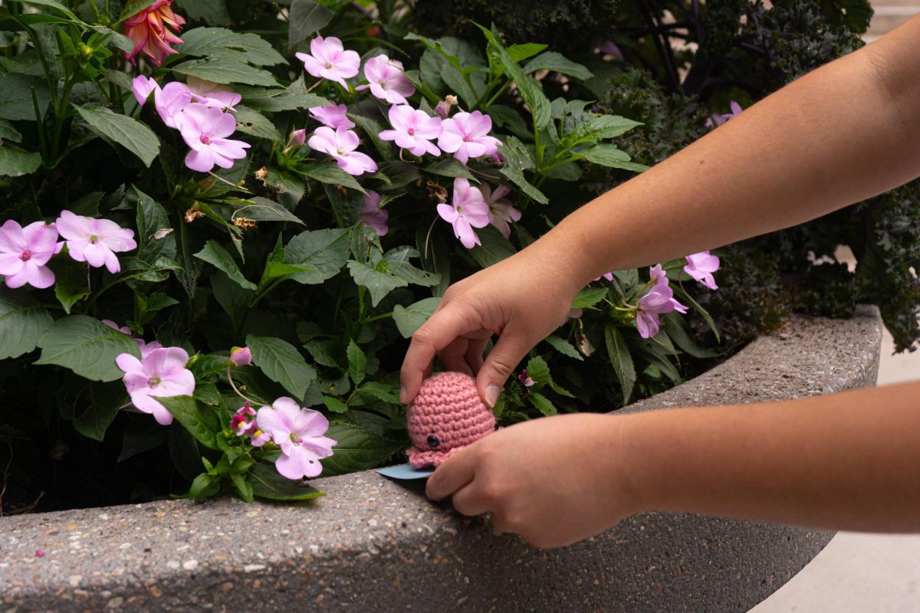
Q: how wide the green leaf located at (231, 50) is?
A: About 3.7 cm
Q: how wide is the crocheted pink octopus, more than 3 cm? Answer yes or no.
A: Yes
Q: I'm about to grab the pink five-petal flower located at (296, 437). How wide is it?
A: About 5.2 cm
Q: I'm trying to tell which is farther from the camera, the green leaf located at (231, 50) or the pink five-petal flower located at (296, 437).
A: The green leaf
